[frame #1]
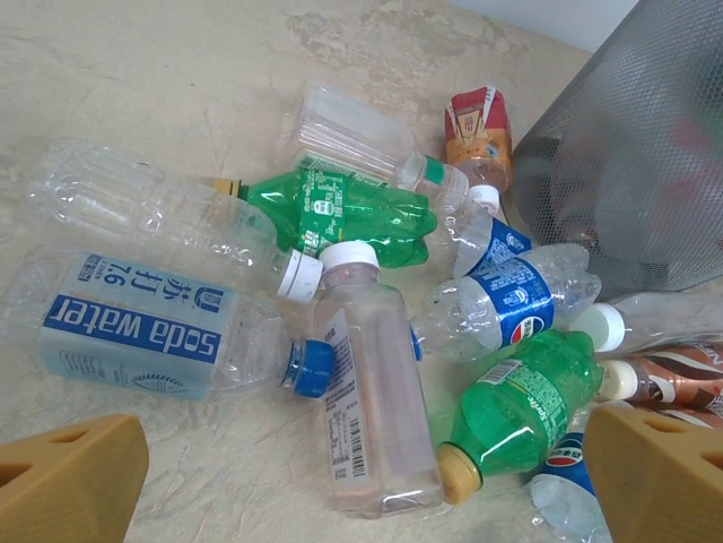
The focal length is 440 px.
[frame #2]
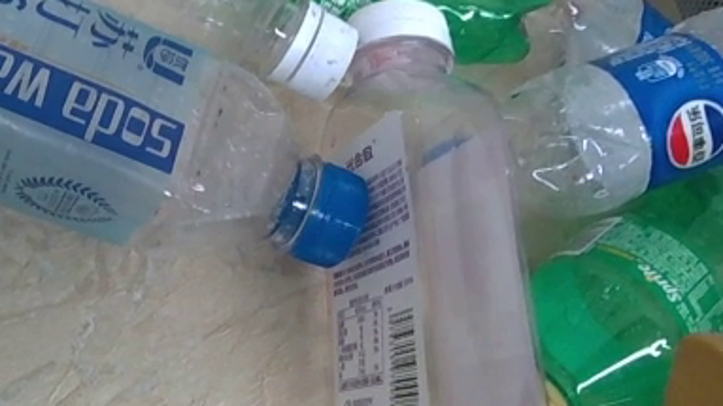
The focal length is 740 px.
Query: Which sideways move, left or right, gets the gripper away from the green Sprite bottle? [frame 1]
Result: left
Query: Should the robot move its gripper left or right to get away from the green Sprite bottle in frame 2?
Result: left
